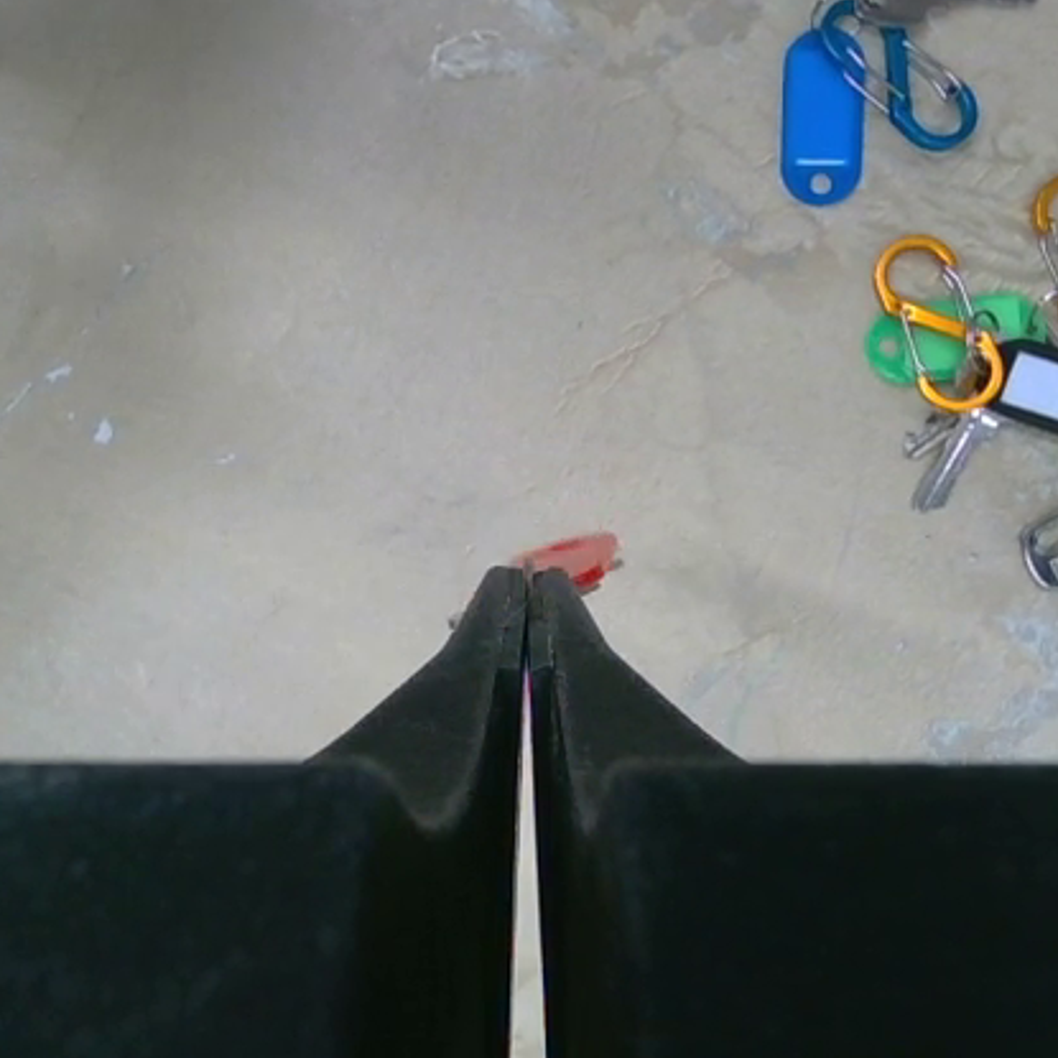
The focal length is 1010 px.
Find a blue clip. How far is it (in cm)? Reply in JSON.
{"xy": [906, 54], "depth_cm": 27.3}
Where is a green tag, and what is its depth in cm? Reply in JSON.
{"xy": [1008, 317], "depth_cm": 27.5}
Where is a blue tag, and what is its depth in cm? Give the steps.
Pixel: (819, 161)
Edges: (784, 114), (863, 117)
Size in pixels = sqrt((863 - 784)**2 + (117 - 114)**2) = 79 px
True size ~ 2.2 cm
Depth = focal length * true size / size in pixels = 1010 * 2.2 / 79 = 28.1 cm
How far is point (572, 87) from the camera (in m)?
0.281
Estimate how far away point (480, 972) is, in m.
0.064
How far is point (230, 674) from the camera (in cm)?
29.3
